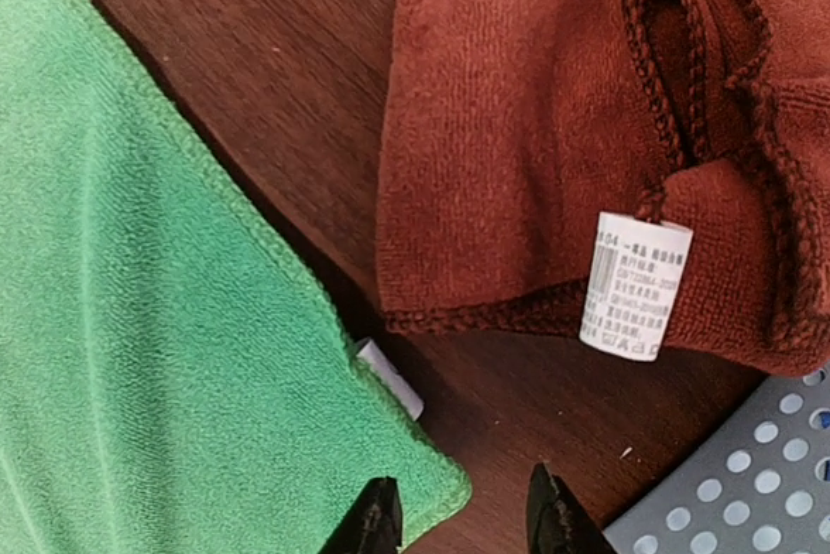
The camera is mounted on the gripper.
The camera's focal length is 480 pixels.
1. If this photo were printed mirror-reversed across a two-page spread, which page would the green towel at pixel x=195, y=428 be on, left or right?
right
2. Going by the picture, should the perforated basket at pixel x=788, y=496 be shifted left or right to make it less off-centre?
left
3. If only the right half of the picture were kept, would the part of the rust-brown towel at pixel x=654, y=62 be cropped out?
no
